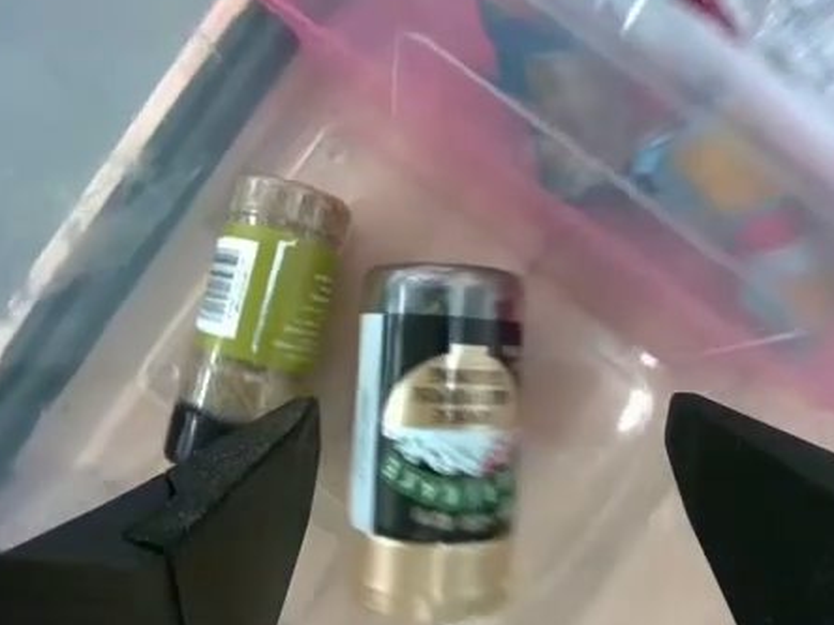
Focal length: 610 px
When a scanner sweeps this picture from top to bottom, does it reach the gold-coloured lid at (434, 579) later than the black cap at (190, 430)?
yes

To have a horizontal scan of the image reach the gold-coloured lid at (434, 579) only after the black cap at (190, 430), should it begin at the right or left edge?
left

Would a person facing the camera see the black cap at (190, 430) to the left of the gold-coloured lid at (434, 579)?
no

